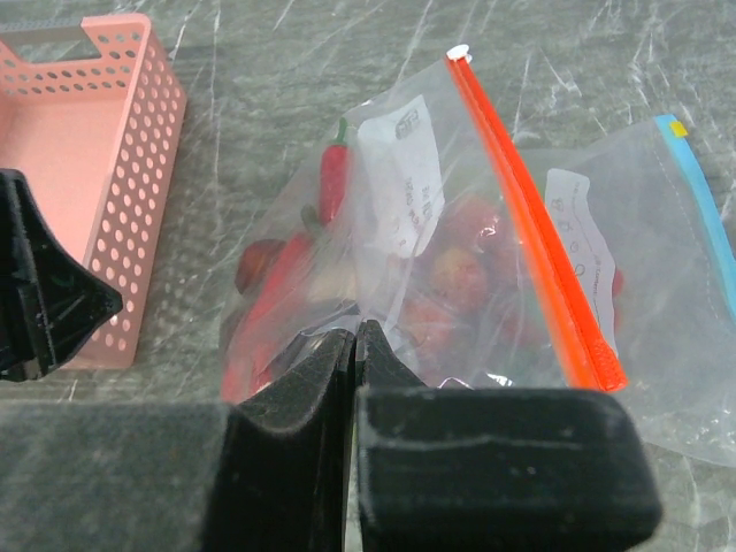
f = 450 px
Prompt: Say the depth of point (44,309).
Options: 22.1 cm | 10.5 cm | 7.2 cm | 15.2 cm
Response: 22.1 cm

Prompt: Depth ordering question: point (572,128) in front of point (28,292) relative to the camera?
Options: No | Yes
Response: No

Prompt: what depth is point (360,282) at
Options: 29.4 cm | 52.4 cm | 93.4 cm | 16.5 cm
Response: 29.4 cm

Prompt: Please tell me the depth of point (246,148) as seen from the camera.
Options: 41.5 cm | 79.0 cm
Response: 41.5 cm

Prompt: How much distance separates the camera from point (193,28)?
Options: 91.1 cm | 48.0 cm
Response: 48.0 cm

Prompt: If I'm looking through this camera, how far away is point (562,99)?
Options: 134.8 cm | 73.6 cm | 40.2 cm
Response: 40.2 cm

